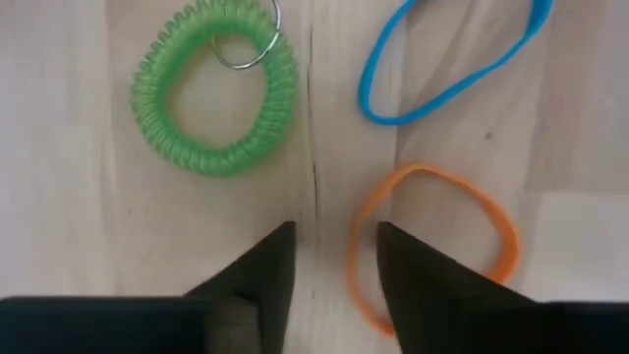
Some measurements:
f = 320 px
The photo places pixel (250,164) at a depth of 9.2 cm.
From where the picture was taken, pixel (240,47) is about 8.7 cm away.
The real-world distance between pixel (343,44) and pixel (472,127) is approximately 4.5 cm.
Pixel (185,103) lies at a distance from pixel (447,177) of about 8.0 cm.
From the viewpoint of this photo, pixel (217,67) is 8.8 cm away.
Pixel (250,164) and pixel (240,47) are 3.2 cm apart.
